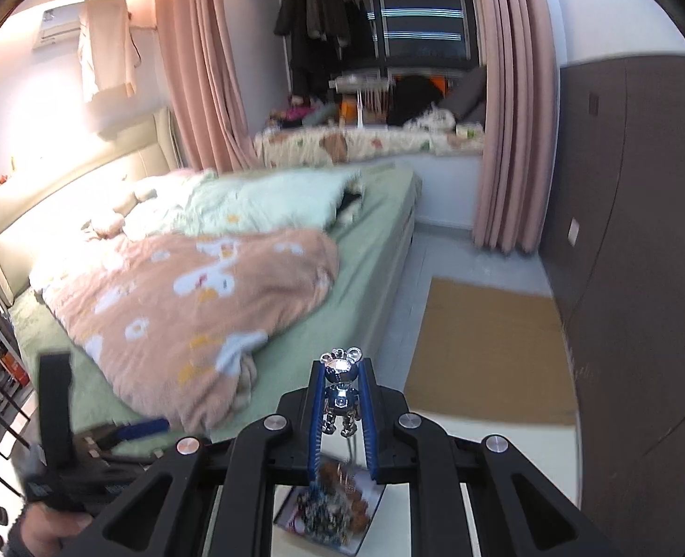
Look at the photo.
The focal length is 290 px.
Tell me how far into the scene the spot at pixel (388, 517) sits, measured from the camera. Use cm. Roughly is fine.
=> 27 centimeters.
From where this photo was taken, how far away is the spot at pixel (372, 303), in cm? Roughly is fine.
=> 78 centimeters.
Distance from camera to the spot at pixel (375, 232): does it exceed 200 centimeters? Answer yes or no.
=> No.
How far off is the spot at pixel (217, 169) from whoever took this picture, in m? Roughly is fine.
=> 1.92 meters.
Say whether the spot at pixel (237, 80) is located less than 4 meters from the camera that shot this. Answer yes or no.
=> Yes.
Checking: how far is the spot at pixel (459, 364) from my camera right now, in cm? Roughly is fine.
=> 98 centimeters.
